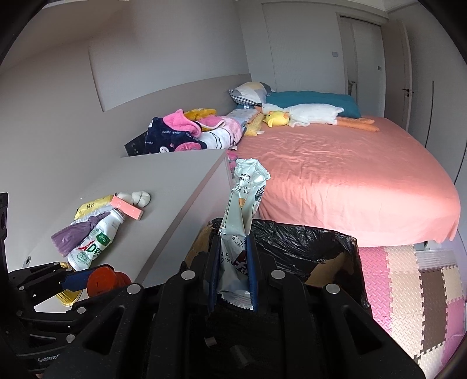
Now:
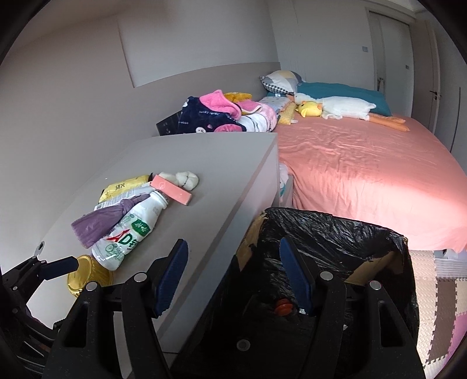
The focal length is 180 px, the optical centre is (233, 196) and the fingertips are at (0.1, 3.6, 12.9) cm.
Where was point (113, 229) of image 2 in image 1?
[83, 241]
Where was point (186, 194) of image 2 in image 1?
[137, 210]
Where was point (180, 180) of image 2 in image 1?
[134, 199]
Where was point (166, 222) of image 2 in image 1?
[122, 234]
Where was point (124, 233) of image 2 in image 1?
[90, 243]
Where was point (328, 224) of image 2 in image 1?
[271, 231]
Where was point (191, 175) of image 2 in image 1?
[144, 194]
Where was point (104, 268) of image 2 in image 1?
[76, 271]
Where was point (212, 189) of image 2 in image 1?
[160, 206]
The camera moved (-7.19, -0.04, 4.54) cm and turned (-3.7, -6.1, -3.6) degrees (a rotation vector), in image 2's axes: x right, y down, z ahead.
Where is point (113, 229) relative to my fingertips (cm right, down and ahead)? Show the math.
Same point in image 1: (83, 241)
Lens distortion: too large to triangulate
Depth ≈ 21.6 cm
Right of the camera ≈ -17.4 cm
Down from the camera ≈ 4.8 cm
Offset = (right, down, depth) - fingertips = (-17.4, 4.8, 21.6) - (0.1, 3.6, 12.9) = (-17.5, 1.2, 8.7) cm
Is that point where the fingertips would close? no
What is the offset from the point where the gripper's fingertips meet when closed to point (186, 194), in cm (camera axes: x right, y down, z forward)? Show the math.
Same point in image 1: (137, 210)
Lens distortion: too large to triangulate
Depth ≈ 26.4 cm
Right of the camera ≈ -7.1 cm
Down from the camera ≈ -0.4 cm
Offset = (right, down, depth) - fingertips = (-7.1, -0.4, 26.4) - (0.1, 3.6, 12.9) = (-7.2, -4.0, 13.5) cm
Is that point where the fingertips would close? no
